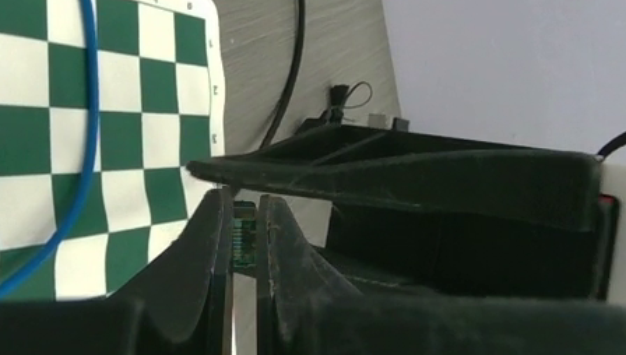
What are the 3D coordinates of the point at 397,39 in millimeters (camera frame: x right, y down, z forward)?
(117, -194, 852)

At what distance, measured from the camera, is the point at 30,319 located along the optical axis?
0.110 ft

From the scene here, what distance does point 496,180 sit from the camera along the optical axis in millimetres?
189

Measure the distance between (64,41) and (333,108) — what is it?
13.44 inches

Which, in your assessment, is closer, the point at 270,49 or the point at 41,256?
the point at 41,256

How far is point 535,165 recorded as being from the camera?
0.186 m

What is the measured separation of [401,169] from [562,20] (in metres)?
0.669

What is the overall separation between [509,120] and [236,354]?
1.739 feet

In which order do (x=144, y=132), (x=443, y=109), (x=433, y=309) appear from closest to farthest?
(x=433, y=309)
(x=144, y=132)
(x=443, y=109)

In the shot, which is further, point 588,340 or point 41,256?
point 41,256

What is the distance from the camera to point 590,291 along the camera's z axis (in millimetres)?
192

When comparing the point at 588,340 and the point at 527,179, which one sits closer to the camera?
the point at 588,340

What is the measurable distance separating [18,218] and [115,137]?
0.277 ft

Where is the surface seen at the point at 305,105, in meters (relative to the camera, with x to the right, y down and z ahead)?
(-0.009, -0.072, 0.599)

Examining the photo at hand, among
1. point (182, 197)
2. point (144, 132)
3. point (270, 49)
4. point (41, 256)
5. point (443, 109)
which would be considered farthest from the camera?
point (443, 109)

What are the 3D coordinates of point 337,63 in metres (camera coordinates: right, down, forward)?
(0.026, -0.128, 0.672)

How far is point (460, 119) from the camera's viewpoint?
0.865 m

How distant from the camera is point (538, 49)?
79.0cm

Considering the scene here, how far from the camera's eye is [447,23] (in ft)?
2.684

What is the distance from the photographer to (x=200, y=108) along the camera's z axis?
44.3cm

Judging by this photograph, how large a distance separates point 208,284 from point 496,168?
12.4cm

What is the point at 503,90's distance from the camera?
826mm

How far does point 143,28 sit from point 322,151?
0.218m
